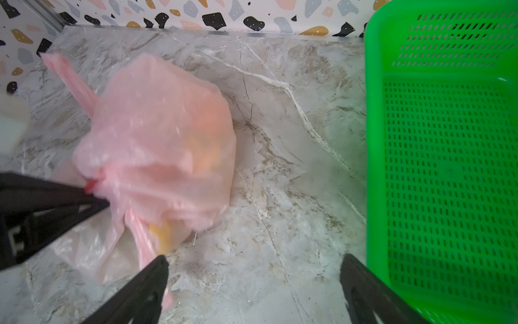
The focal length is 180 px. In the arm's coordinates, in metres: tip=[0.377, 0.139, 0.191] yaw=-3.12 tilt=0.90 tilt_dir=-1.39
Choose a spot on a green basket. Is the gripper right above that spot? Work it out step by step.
Green basket: at (441, 49)
Spot straight below the gripper: (276, 252)
Error right in the picture ≈ 0.254 m
Error up in the picture ≈ 0.249 m
Picture right, in the arm's axes = (cos(yaw), sin(yaw)) = (cos(-3.12), sin(-3.12)) = (-1.000, -0.022)
Picture up, in the arm's axes = (-sin(yaw), cos(yaw)) = (0.022, -1.000)
Move = error right * picture right + error up * picture up = 0.254 * (-1.000, -0.022) + 0.249 * (0.022, -1.000) = (-0.249, -0.255) m
Target = tip + move = (0.377, 0.139) + (-0.249, -0.255) = (0.128, -0.116) m
Distance to move = sqrt((-0.249)^2 + (-0.255)^2) = 0.356 m
Lined up (within 0.02 m)? 0.356 >= 0.02, so no
